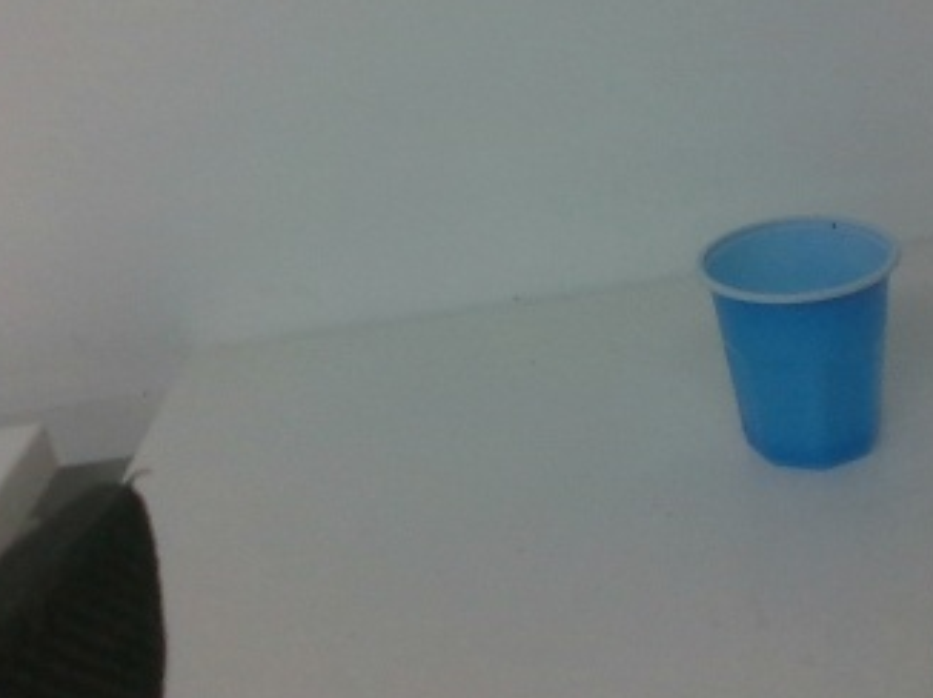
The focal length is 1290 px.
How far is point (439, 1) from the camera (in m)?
0.60
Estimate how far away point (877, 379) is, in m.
0.47
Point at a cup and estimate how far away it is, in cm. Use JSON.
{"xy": [788, 393], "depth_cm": 46.5}
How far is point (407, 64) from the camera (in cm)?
61.7
